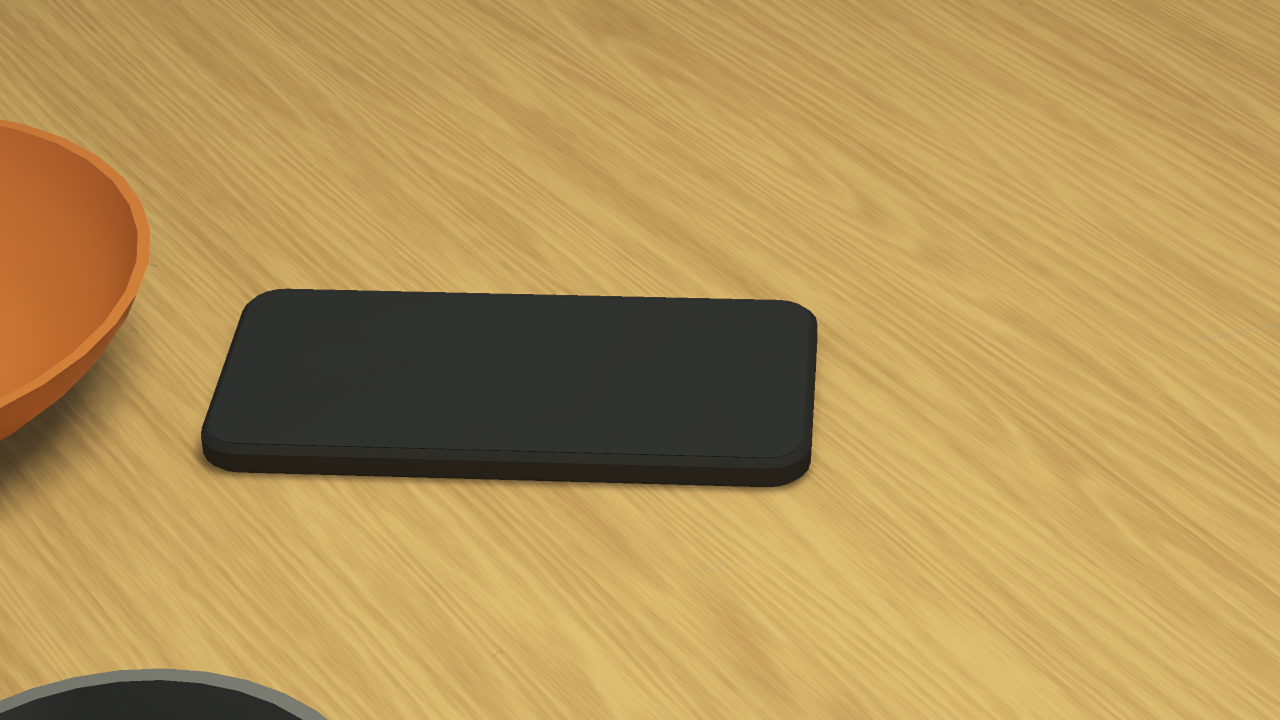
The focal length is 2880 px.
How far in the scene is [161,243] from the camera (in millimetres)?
761

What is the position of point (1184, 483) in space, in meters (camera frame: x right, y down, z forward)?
(0.125, 0.028, 0.664)

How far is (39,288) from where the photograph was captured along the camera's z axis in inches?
28.62

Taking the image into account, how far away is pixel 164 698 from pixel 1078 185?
0.362 m

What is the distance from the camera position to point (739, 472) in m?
0.663

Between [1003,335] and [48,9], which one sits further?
[48,9]

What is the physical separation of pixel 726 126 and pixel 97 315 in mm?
195

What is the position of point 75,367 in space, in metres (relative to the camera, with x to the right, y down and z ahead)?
(-0.129, 0.002, 0.658)

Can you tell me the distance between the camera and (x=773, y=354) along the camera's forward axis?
69.7 cm

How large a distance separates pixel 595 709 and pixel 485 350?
0.412 ft

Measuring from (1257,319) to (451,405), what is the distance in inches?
7.98

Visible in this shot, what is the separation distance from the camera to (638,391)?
686mm

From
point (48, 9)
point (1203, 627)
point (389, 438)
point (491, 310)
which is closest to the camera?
point (1203, 627)

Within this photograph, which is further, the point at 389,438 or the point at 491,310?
the point at 491,310

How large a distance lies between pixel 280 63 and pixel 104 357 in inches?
6.00

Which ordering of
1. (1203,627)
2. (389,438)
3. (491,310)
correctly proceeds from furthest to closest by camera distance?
(491,310), (389,438), (1203,627)

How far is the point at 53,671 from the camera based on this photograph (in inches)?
24.41

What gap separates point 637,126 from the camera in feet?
2.642

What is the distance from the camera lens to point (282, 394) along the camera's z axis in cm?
68.9

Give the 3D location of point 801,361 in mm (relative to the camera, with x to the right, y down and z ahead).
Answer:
(39, 0, 694)

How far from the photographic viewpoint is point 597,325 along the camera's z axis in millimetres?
709

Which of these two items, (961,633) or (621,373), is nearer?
(961,633)

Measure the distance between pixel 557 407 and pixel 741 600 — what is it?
0.076 meters
